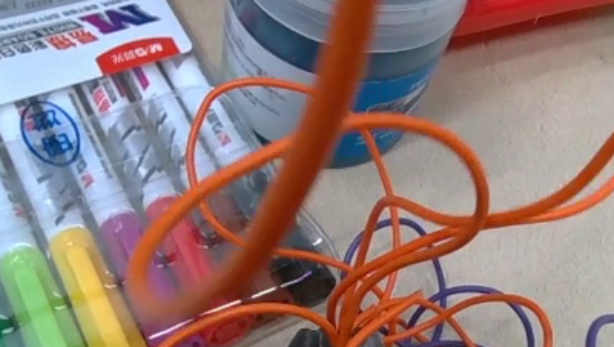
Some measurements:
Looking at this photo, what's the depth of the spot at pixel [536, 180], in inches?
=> 9 in
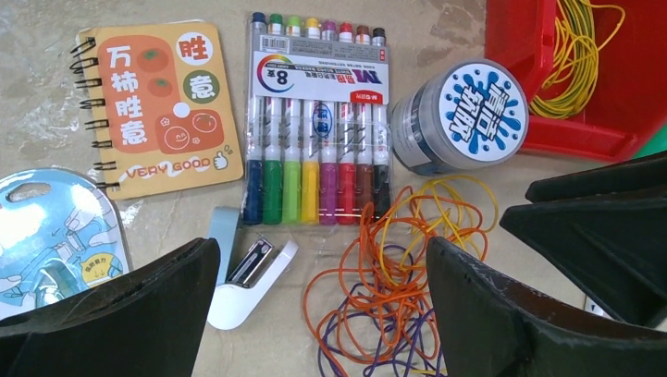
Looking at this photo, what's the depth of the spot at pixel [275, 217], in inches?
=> 10 in
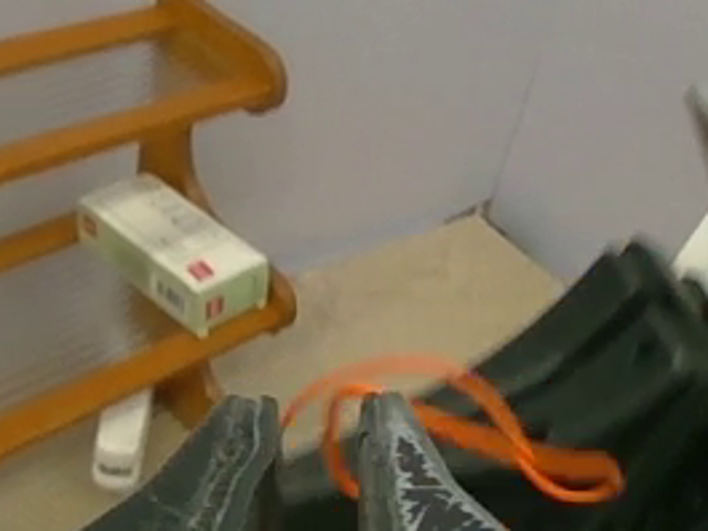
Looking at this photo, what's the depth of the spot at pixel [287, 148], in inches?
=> 35 in
